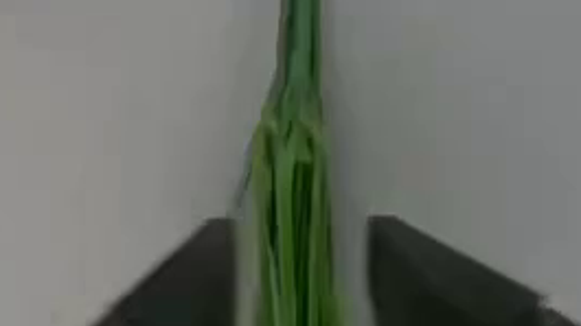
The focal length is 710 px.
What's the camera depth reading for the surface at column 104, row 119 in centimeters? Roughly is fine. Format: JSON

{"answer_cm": 17}

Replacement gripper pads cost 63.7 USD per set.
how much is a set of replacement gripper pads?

63.7 USD

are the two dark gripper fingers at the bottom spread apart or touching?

They're spread apart, with a gap between them.

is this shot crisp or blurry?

It's blurry and low in detail.

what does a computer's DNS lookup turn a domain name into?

an IP address

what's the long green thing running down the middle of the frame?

a bunch of green stems or leaves

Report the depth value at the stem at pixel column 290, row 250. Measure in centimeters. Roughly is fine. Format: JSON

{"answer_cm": 15}

